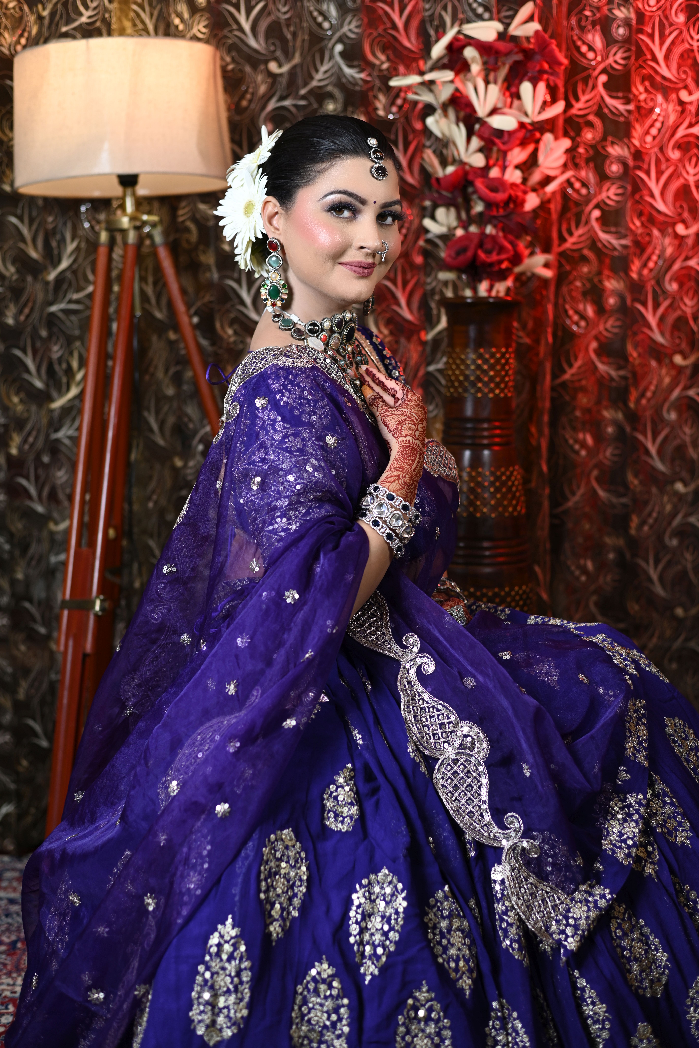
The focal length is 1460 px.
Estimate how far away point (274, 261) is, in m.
1.77
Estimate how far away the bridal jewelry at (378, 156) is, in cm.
177.5
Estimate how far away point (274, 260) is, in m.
1.77
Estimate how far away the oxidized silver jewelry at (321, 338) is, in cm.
181.0
